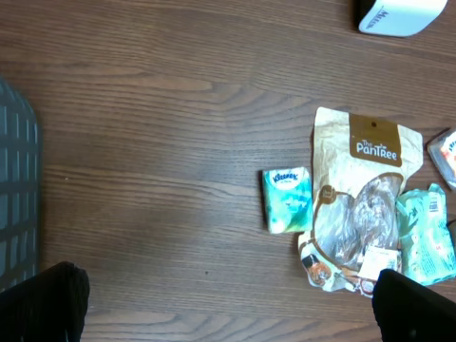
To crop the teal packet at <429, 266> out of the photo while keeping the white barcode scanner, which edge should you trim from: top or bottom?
Bottom.
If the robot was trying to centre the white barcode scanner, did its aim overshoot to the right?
No.
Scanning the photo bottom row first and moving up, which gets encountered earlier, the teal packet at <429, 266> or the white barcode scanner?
The teal packet.
